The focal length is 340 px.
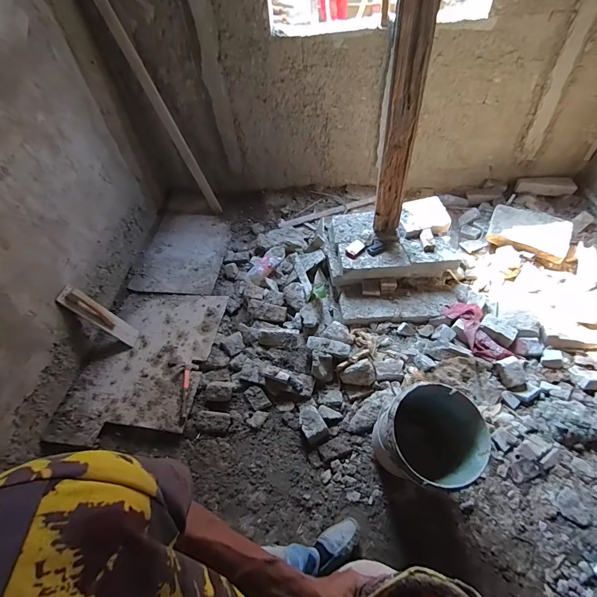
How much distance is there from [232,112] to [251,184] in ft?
1.486

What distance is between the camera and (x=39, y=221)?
1382mm

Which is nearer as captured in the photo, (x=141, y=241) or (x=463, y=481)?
(x=463, y=481)

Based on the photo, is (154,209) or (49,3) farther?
(154,209)

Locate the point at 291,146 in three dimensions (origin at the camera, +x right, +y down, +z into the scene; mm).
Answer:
(-44, -937, 2126)

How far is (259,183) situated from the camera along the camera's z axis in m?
2.303

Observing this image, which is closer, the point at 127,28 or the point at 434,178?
the point at 127,28

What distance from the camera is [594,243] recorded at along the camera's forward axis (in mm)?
1966

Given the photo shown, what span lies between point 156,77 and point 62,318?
130.2cm

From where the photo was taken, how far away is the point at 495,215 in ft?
6.663

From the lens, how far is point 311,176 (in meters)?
2.278

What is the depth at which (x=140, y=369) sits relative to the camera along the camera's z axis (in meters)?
1.592

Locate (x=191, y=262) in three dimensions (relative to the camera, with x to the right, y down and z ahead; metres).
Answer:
(-0.627, -0.209, 2.012)

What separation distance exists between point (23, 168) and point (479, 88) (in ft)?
7.109

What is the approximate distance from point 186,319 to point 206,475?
0.757 meters

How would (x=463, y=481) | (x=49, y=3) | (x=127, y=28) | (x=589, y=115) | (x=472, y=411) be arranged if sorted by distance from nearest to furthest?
(x=463, y=481) < (x=472, y=411) < (x=49, y=3) < (x=127, y=28) < (x=589, y=115)

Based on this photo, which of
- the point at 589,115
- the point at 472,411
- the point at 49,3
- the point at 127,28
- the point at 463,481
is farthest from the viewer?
the point at 589,115

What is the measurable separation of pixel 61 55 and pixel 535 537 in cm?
253.3

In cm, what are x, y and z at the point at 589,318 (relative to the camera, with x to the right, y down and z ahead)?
(143.5, 9.9, 168.4)

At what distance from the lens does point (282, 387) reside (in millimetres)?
1529

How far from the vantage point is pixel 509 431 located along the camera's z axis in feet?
4.462

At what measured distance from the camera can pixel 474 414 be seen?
1.097m

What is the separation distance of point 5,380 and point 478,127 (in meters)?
2.587
